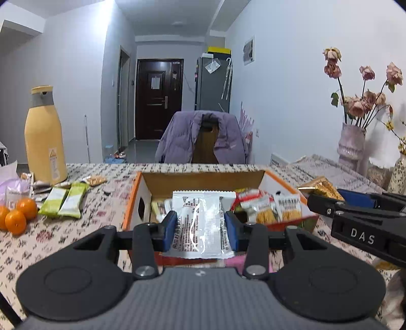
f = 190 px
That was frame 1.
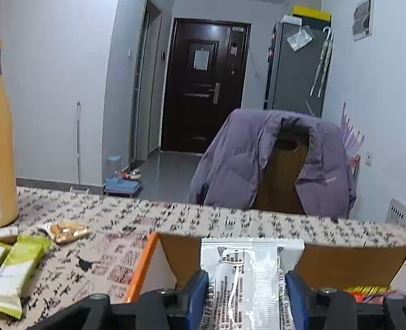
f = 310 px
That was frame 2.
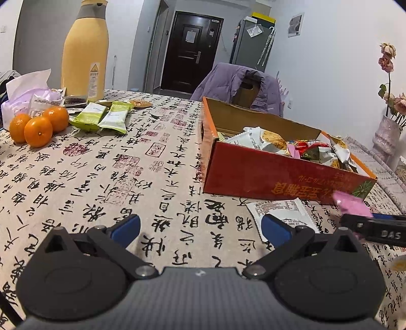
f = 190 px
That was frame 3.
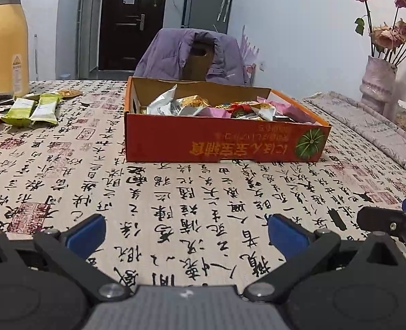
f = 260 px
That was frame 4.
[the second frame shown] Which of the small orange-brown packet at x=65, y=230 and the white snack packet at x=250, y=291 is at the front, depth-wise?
The white snack packet, it seems.
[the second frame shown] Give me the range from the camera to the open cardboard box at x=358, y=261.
Its depth is about 12.8 inches.
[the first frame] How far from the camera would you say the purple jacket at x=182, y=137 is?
The depth is 48.3 inches.
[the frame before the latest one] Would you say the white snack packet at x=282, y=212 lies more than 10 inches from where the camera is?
no
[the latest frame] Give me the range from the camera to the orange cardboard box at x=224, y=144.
Approximately 14.0 inches.
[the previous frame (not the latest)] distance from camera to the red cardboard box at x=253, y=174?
That's 8.5 inches.
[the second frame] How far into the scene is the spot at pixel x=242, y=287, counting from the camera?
About 5.2 inches.
